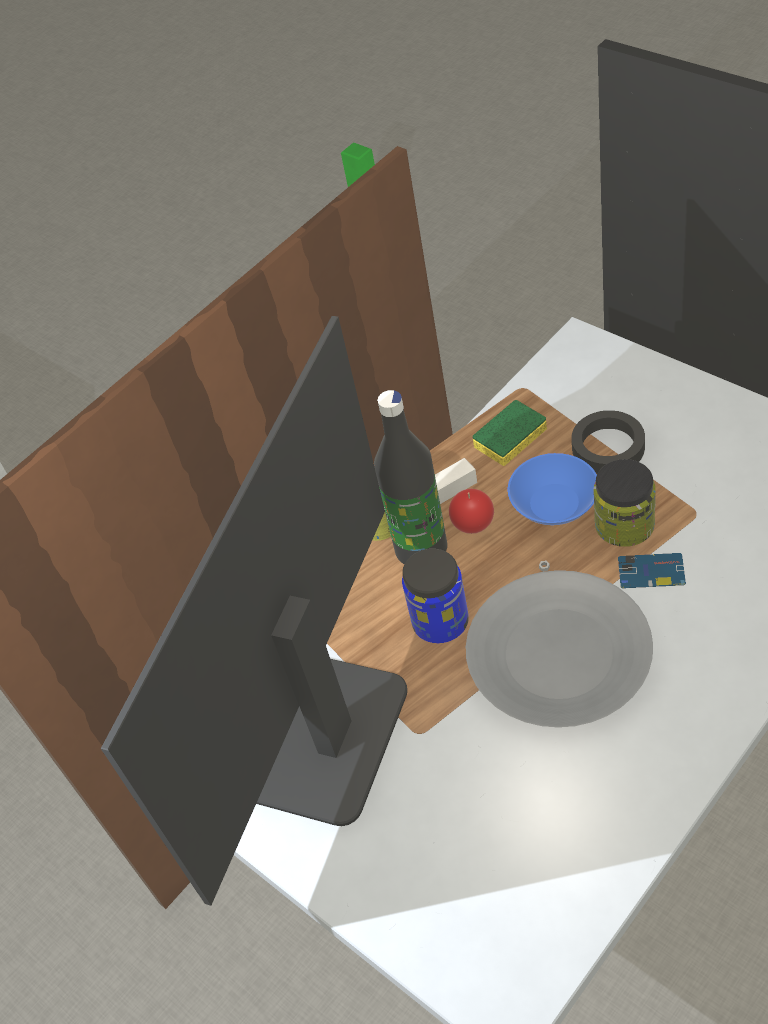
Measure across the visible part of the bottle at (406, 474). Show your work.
True size: about 7.3 cm
Opposite edges: (378, 481), (433, 468)
Size in pixels = sqrt((433 - 378)^2 + (481 - 468)^2) = 57 px
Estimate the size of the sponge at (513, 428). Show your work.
True size: about 10.1 cm
Opposite edges: (485, 453), (534, 411)
Size in pixels = sqrt((534 - 485)^2 + (453 - 411)^2) = 65 px
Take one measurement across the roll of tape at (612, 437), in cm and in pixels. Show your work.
True size: about 10.9 cm
Opposite edges: (572, 449), (643, 429)
Size in pixels = sqrt((643 - 572)^2 + (449 - 429)^2) = 74 px
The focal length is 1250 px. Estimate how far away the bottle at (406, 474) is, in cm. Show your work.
Depth = focal length * true size / size in pixels = 1250 * 7.3 / 57 = 160.1 cm
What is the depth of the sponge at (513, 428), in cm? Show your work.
Depth = focal length * true size / size in pixels = 1250 * 10.1 / 65 = 194.2 cm
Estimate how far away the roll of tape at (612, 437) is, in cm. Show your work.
Depth = focal length * true size / size in pixels = 1250 * 10.9 / 74 = 184.1 cm
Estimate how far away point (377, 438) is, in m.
2.348
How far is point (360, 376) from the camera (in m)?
2.217
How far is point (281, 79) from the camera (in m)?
4.396
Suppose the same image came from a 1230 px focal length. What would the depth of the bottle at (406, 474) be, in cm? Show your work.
Depth = focal length * true size / size in pixels = 1230 * 7.3 / 57 = 157.5 cm
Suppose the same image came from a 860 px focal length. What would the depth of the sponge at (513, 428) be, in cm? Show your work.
Depth = focal length * true size / size in pixels = 860 * 10.1 / 65 = 133.6 cm
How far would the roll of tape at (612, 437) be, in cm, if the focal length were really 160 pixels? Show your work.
Depth = focal length * true size / size in pixels = 160 * 10.9 / 74 = 23.6 cm
